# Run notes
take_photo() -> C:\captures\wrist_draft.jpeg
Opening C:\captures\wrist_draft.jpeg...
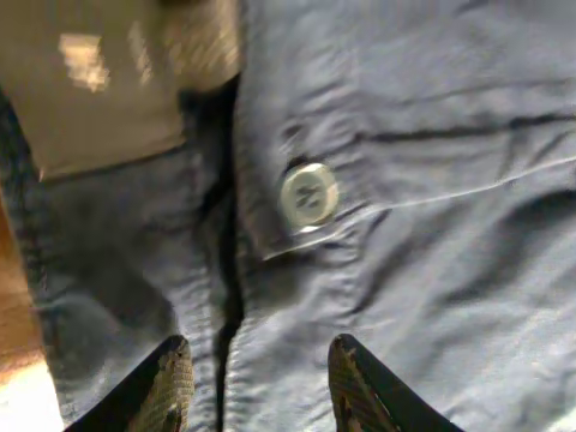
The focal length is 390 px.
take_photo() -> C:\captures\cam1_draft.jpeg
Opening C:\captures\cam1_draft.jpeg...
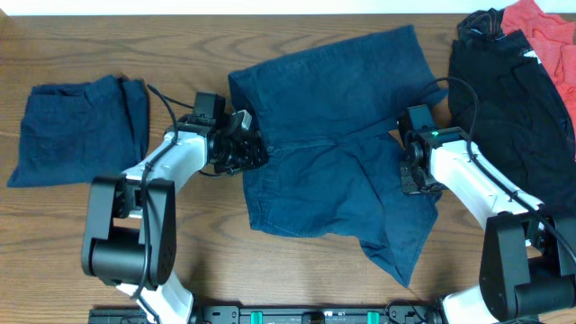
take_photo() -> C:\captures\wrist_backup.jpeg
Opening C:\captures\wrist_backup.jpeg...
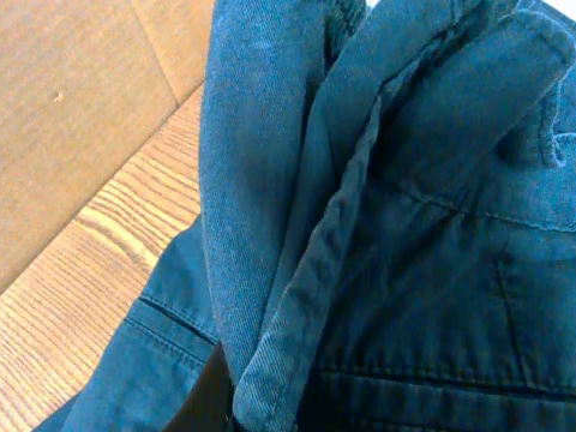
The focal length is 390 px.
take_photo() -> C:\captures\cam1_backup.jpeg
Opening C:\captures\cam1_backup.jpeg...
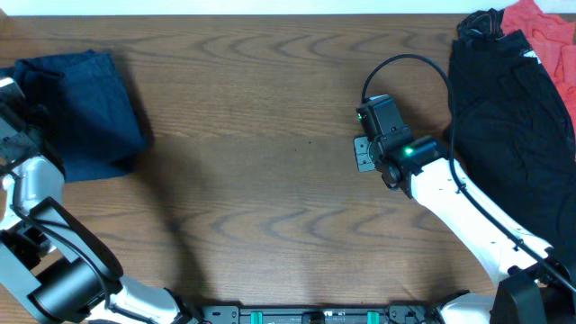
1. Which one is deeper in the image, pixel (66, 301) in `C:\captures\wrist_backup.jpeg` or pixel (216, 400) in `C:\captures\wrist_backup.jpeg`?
Pixel (66, 301) in `C:\captures\wrist_backup.jpeg`, by depth.
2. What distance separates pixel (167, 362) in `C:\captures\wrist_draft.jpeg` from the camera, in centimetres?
The camera is 7.4 centimeters from pixel (167, 362) in `C:\captures\wrist_draft.jpeg`.
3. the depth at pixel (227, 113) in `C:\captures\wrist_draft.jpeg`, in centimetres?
Looks like 9.3 centimeters.
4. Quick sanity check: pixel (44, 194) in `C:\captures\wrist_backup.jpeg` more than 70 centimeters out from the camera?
No.
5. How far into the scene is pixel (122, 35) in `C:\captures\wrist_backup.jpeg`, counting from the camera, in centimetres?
About 27.3 centimeters.
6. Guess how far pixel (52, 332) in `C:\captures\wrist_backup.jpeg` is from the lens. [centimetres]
Around 25.3 centimeters.
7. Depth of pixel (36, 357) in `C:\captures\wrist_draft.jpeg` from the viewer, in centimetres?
It's roughly 8.4 centimeters from the lens.
